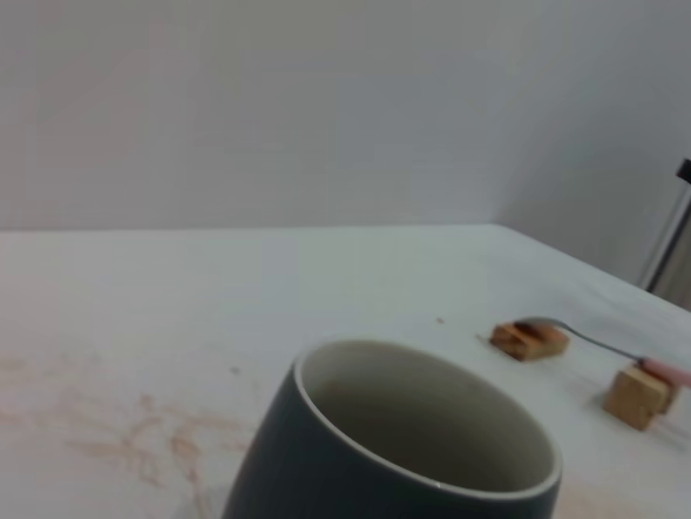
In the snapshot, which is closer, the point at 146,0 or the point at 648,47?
the point at 146,0

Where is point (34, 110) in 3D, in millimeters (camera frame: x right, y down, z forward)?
(-186, -89, 428)

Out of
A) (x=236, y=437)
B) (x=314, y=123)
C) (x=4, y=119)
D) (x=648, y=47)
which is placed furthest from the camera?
(x=648, y=47)

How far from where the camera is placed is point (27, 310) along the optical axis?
1.194ft

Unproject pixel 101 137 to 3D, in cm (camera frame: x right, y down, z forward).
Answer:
(-15.8, -7.9, 46.3)

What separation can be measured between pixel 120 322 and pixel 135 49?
0.593ft

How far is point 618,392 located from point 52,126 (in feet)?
1.272

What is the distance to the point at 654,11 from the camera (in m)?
0.879

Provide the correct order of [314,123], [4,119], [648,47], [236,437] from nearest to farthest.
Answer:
[236,437]
[4,119]
[314,123]
[648,47]

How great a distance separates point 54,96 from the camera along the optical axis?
0.431m

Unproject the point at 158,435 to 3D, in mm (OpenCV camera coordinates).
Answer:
(-78, 74, 301)

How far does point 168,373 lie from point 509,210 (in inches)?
24.26

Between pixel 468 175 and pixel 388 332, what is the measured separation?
0.352 metres

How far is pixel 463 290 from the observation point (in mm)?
603

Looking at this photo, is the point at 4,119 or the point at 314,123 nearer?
the point at 4,119

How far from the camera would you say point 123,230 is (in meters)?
0.503

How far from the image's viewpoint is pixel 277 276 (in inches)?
20.03

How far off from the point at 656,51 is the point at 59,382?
0.871 metres

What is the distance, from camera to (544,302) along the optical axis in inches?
25.34

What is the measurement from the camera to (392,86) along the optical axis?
2.052 feet

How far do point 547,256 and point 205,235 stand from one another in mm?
423

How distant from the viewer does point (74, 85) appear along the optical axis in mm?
436

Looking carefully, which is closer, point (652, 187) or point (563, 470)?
point (563, 470)
